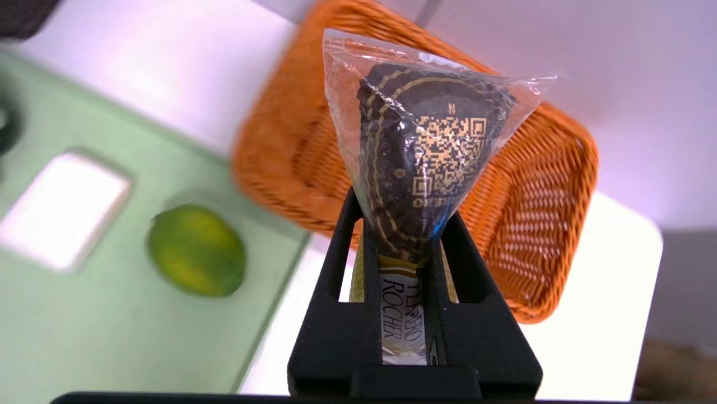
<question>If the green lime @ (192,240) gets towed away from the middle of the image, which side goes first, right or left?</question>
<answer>left</answer>
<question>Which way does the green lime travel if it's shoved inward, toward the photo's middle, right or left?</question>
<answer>right</answer>
